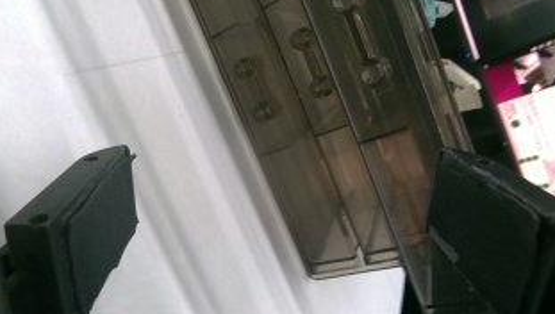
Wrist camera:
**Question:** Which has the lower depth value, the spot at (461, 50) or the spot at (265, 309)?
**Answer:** the spot at (265, 309)

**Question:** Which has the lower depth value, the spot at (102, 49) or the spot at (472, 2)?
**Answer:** the spot at (102, 49)

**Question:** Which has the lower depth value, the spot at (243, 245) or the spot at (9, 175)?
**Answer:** the spot at (9, 175)

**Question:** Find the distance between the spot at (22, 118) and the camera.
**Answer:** 110mm

